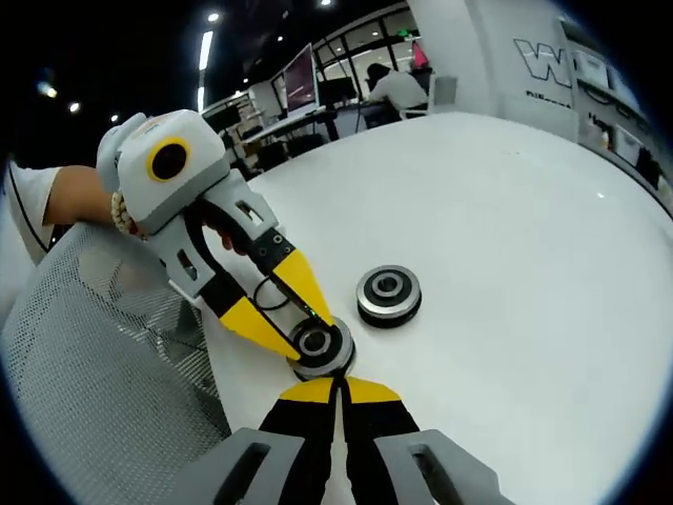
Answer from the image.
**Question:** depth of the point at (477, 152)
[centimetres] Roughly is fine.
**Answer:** Maybe 34 centimetres.

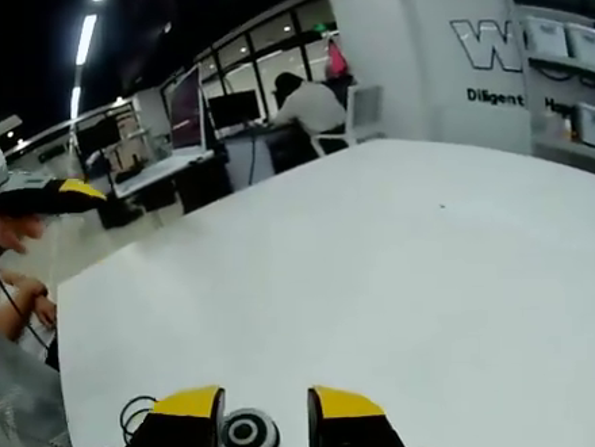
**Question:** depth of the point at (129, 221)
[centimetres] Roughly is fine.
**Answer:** Maybe 307 centimetres.

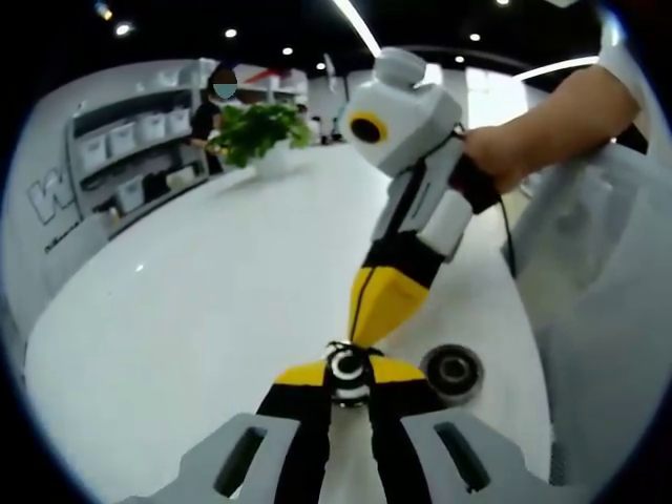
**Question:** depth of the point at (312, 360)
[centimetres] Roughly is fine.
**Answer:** Maybe 15 centimetres.

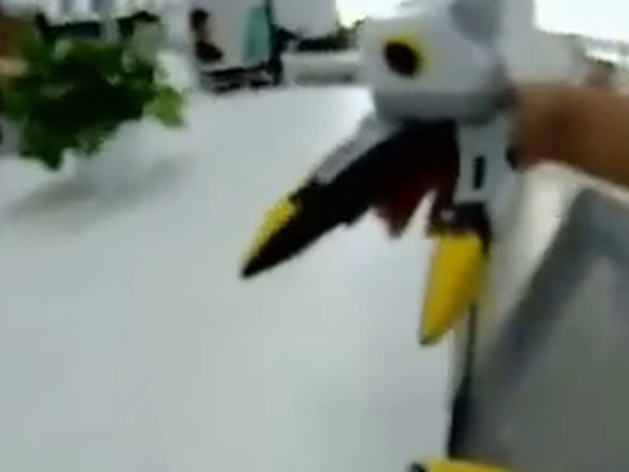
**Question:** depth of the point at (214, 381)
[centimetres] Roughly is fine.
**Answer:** Maybe 42 centimetres.

